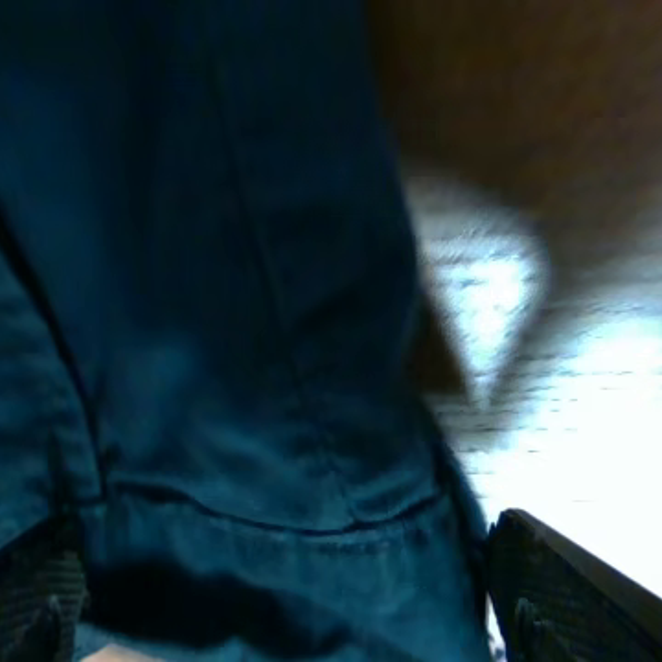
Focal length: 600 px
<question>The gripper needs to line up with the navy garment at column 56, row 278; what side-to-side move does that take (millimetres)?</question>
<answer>Roughly 36 mm to the left.</answer>
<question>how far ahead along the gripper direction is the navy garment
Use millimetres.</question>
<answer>Still 18 mm.</answer>
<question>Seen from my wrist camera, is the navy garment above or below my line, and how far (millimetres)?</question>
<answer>Shift 38 mm up to line up.</answer>
